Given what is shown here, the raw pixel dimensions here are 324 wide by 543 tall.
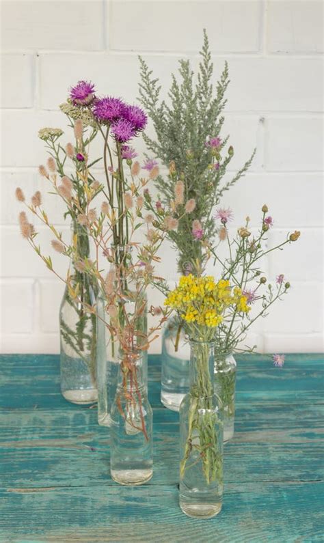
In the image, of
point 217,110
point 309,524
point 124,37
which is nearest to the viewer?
point 309,524

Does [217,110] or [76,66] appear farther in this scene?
[76,66]

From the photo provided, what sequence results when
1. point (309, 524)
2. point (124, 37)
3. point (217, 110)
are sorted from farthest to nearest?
point (124, 37), point (217, 110), point (309, 524)

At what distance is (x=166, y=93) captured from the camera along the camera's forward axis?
4.54 ft

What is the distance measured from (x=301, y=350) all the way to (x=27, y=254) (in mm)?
624

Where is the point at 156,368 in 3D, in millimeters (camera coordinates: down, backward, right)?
(186, -1355, -11)

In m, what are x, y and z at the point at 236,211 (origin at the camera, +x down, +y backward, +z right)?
(-0.12, -1.45, 0.15)

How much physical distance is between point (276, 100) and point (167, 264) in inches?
15.6

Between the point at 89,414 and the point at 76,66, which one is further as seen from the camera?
the point at 76,66

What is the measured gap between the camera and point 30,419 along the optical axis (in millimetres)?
1117

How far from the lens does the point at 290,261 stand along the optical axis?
1486mm

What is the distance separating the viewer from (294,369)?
53.2 inches

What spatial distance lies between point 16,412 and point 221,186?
0.61 m

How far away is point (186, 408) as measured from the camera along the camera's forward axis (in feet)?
2.86

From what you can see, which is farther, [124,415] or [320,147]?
[320,147]

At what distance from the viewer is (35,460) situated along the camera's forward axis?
3.25 ft

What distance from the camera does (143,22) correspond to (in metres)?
1.36

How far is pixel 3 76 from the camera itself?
1.38m

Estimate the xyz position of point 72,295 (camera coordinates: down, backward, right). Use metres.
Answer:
(0.03, -0.91, -0.11)

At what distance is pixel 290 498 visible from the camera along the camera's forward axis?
89cm

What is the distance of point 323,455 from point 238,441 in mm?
125

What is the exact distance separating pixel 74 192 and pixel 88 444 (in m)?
0.58

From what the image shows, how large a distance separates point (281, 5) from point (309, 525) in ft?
3.22
